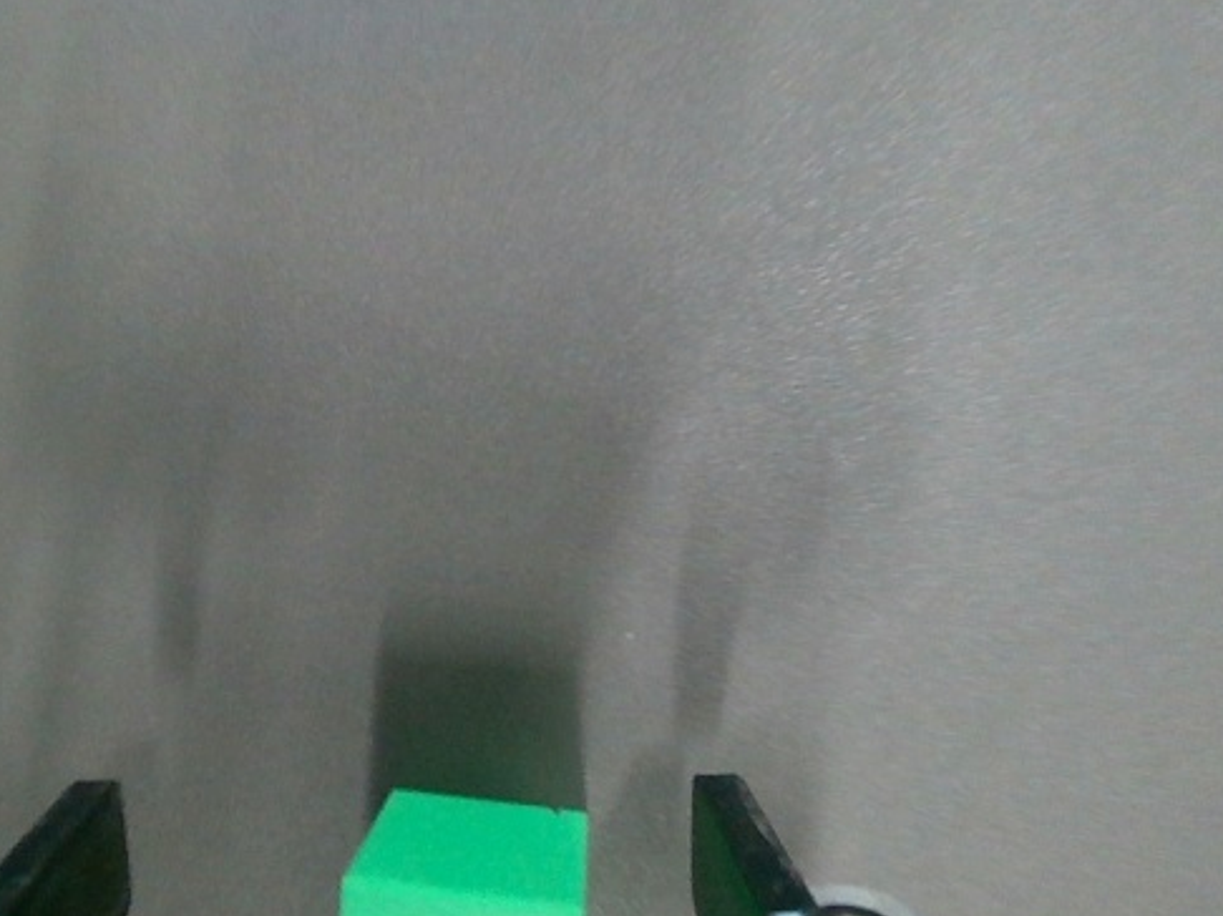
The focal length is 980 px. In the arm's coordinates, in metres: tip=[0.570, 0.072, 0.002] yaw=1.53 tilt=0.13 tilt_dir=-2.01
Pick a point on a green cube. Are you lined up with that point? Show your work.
Green cube: at (461, 889)
Spot straight below the gripper: (412, 842)
Error right in the image ≈ 0.012 m
Error up in the image ≈ 0.004 m
Image right, in the arm's axes = (cos(yaw), sin(yaw)) = (cos(1.53), sin(1.53)) = (0.041, 0.999)
Image up, in the arm's axes = (-sin(yaw), cos(yaw)) = (-0.999, 0.041)
Move = error right × image right + error up × image up = 0.012 × (0.041, 0.999) + 0.004 × (-0.999, 0.041) = (-0.004, 0.012) m
New position = tip + move = (0.570, 0.072) + (-0.004, 0.012) = (0.566, 0.084) m
Length of the move = √((-0.004)² + 0.012²) = 0.013 m
Lined up (within 0.02 m)? 0.013 < 0.02, so yes
